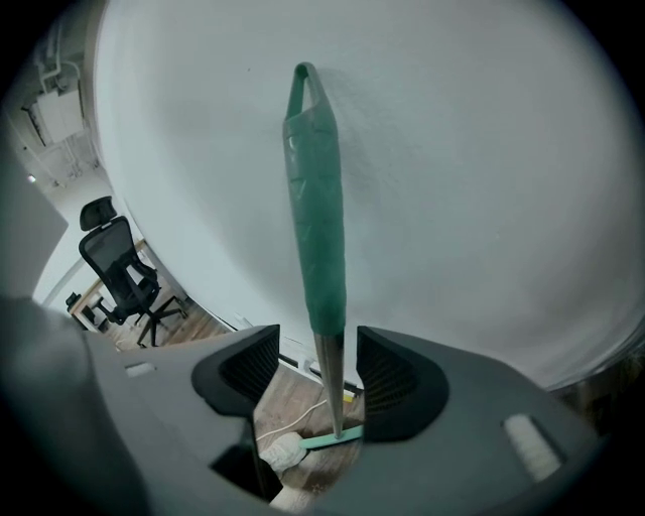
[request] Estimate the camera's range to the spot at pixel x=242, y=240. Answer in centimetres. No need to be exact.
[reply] The camera is 15 cm from the spot at pixel x=242, y=240.
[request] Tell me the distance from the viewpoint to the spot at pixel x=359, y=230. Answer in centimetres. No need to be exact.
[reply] Looks like 8 cm.
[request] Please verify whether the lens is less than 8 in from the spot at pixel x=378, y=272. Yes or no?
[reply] yes
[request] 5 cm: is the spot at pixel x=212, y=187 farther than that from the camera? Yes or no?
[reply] yes
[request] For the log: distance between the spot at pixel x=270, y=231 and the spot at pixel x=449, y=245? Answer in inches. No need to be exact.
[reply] I'd say 5 in.
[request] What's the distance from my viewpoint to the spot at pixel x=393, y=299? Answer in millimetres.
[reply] About 102 mm from the camera.
